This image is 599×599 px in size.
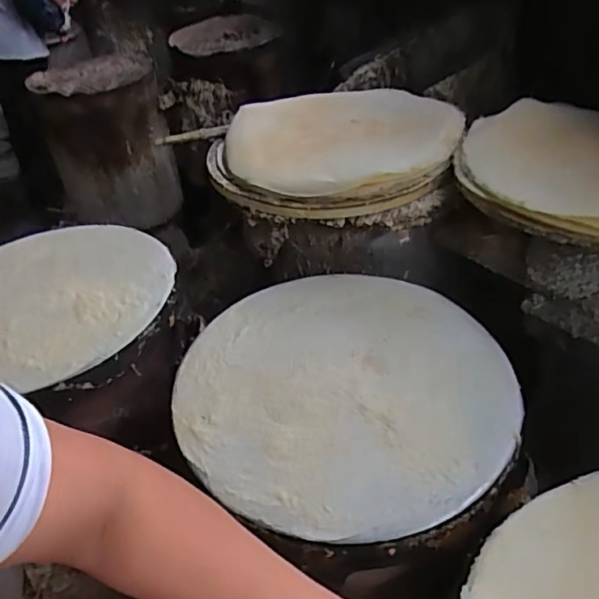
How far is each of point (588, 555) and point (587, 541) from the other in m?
0.011

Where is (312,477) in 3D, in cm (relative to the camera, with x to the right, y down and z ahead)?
(1.3, 16.8, 52.6)

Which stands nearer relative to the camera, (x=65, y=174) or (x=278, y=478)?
(x=278, y=478)

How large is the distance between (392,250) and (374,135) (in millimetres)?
181

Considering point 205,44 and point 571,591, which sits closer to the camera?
point 571,591

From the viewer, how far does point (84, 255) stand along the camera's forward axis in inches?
34.28

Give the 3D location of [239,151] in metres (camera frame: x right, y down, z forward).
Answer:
(-0.095, -0.233, 0.880)

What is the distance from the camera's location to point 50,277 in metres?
0.815

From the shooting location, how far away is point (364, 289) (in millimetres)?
746

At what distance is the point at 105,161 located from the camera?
1651mm

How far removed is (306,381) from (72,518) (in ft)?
1.016

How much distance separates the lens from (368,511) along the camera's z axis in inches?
19.65

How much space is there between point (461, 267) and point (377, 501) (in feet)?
1.364

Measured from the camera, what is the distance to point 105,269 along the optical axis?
0.834 meters

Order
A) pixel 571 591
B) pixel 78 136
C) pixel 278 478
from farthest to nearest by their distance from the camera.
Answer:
pixel 78 136, pixel 278 478, pixel 571 591

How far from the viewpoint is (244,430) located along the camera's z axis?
57.3 cm

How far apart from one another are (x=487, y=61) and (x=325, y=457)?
0.909m

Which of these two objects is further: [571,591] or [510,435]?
[510,435]

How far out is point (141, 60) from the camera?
1.778 meters

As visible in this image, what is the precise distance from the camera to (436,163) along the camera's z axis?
0.789m

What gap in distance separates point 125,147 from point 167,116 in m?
0.275

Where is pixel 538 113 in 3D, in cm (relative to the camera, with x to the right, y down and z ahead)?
(34.3, -26.7, 80.2)

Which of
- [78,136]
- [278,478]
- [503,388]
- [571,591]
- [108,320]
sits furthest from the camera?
[78,136]
